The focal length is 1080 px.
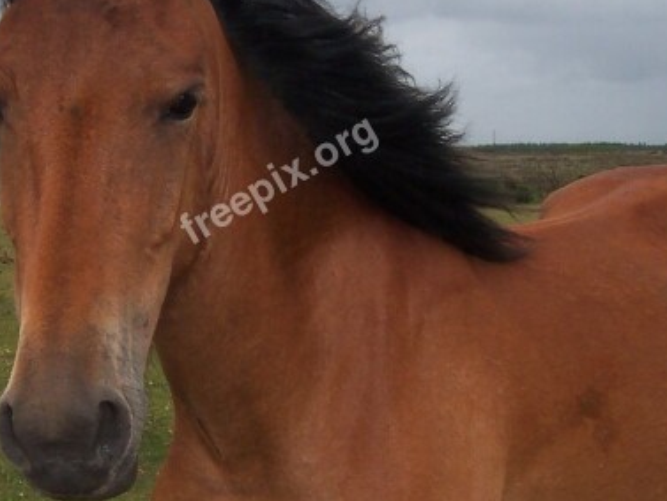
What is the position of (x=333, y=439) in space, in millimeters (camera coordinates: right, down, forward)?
(0, 434, 2473)

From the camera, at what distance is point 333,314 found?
8.51 ft

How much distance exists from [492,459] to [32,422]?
1.33 metres

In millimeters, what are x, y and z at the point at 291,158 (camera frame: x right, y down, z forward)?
(-105, -227, 2644)

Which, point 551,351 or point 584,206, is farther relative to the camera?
point 584,206

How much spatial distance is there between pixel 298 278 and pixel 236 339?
226 millimetres

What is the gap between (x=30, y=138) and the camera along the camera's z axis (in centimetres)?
194

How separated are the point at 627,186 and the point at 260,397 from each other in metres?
2.44

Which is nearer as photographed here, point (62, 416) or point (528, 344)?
point (62, 416)

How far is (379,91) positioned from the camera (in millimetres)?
2845

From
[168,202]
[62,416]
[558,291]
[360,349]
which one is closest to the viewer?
[62,416]

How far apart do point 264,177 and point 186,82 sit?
57 cm

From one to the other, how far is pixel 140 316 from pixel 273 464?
0.73m

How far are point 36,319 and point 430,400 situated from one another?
1.11 meters

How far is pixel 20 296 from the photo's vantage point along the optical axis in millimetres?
1928

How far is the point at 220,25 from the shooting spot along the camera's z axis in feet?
8.20

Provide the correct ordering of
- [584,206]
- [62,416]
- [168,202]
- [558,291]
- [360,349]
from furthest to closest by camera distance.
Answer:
1. [584,206]
2. [558,291]
3. [360,349]
4. [168,202]
5. [62,416]

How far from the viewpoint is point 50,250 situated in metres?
1.83

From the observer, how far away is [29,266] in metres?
1.87

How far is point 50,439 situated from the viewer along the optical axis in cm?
169

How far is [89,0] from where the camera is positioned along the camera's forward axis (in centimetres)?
201

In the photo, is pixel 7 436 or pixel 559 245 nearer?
pixel 7 436

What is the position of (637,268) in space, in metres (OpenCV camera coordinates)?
(1.00, 0.06, 3.53)
